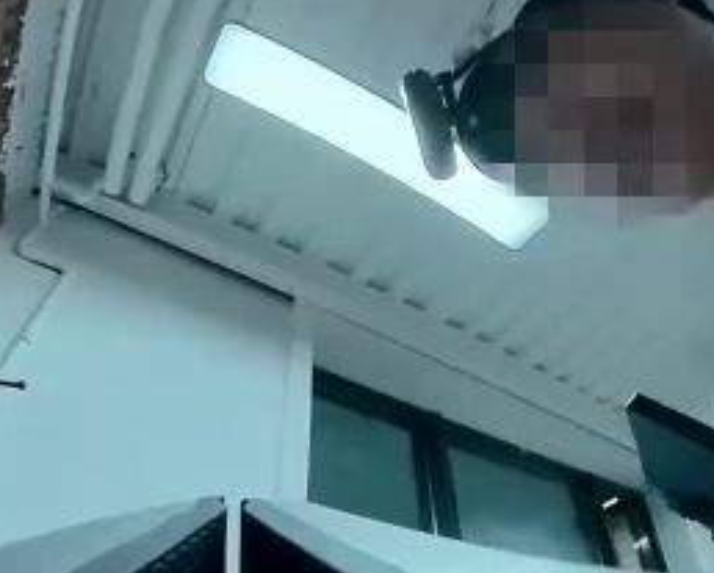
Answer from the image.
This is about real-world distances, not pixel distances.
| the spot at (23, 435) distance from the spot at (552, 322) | 2.62 meters |
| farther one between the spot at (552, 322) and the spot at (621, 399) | the spot at (621, 399) |
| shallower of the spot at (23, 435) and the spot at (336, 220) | the spot at (23, 435) |
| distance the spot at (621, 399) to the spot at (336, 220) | 2.63 meters |
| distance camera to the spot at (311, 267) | 2.04 meters |
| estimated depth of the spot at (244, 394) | 1.45 meters |
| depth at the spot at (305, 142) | 1.74 meters |
